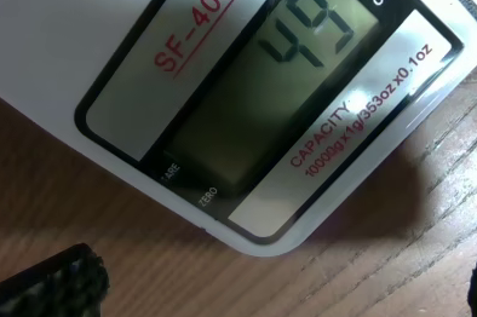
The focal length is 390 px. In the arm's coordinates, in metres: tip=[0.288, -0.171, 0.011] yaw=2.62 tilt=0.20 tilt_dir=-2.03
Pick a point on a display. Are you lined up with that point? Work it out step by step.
Display: at (315, 29)
Spot straight below the gripper: (288, 255)
Offset right in the image ~ 0.005 m
Offset up in the image ~ 0.057 m
Image right, in the arm's axes = (cos(yaw), sin(yaw)) = (cos(2.62), sin(2.62)) = (-0.867, 0.498)
Image up, in the arm's axes = (-sin(yaw), cos(yaw)) = (-0.498, -0.867)
Move = offset right * image right + offset up * image up = 0.005 * (-0.867, 0.498) + 0.057 * (-0.498, -0.867) = (-0.033, -0.047) m
Goal = tip + move = (0.288, -0.171) + (-0.033, -0.047) = (0.255, -0.218) m
Length of the move = sqrt((-0.033)**2 + (-0.047)**2) = 0.057 m
Lined up (within 0.02 m)? 0.057 >= 0.02, so no
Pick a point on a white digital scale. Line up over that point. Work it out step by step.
White digital scale: at (234, 50)
Spot straight below the gripper: (288, 255)
Offset right in the image ~ -0.012 m
Offset up in the image ~ 0.053 m
Image right, in the arm's axes = (cos(yaw), sin(yaw)) = (cos(2.62), sin(2.62)) = (-0.867, 0.498)
Image up, in the arm's axes = (-sin(yaw), cos(yaw)) = (-0.498, -0.867)
Move = offset right * image right + offset up * image up = -0.012 * (-0.867, 0.498) + 0.053 * (-0.498, -0.867) = (-0.016, -0.052) m
Goal = tip + move = (0.288, -0.171) + (-0.016, -0.052) = (0.272, -0.223) m
Length of the move = sqrt((-0.016)**2 + (-0.052)**2) = 0.054 m
Lined up before moving (within 0.02 m)? 0.054 >= 0.02, so no
